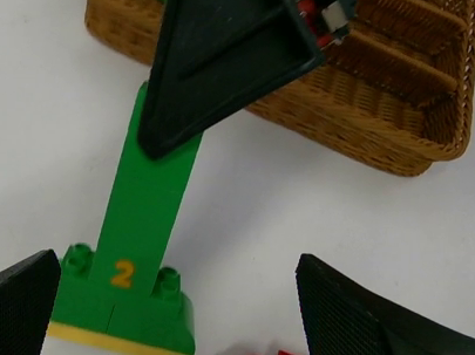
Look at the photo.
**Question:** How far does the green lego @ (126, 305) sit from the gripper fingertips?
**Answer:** The green lego @ (126, 305) is 0.083 meters away.

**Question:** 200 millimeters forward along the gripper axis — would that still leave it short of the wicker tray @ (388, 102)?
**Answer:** yes

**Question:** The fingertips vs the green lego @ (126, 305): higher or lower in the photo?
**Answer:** The fingertips are higher in the photo.

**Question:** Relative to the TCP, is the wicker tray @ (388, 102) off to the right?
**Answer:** yes

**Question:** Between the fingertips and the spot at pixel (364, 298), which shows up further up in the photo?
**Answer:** In the photo, the fingertips appear further up.

